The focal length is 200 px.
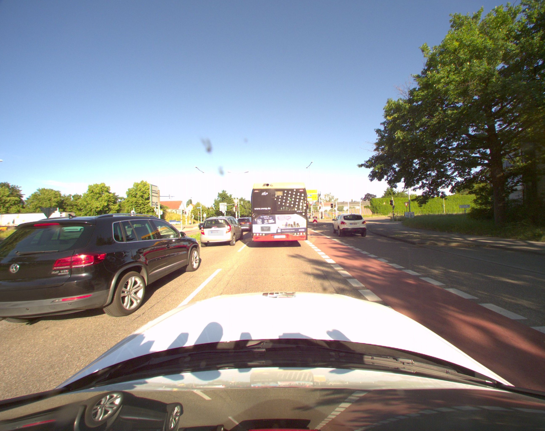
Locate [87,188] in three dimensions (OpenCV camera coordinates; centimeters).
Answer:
(-5661, -776, 6110)

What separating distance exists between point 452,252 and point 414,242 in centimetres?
225

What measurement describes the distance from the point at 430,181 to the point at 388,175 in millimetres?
3616

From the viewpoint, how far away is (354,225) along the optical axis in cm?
1304

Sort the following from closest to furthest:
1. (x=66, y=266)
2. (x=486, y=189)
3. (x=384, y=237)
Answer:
1. (x=66, y=266)
2. (x=384, y=237)
3. (x=486, y=189)

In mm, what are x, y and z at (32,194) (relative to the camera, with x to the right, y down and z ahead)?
(-75541, -5894, 63065)

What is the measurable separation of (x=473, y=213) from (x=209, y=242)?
1767cm

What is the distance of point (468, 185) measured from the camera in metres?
16.2

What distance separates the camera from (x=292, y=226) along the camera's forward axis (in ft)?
30.1

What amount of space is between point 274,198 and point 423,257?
19.4 feet

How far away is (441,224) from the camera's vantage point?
13825 mm

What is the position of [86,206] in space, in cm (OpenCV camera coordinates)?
(-5015, -215, 5400)

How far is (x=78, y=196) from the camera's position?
195ft

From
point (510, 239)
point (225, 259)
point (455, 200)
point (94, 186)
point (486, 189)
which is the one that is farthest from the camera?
point (455, 200)

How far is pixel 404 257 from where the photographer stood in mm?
7099

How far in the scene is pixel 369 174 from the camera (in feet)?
47.7

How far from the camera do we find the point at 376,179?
14969 mm

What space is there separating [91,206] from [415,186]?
6942 centimetres

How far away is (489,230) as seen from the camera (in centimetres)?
1100

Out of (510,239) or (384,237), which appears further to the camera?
(384,237)

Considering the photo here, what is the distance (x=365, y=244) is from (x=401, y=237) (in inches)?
120

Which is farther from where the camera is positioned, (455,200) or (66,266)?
(455,200)
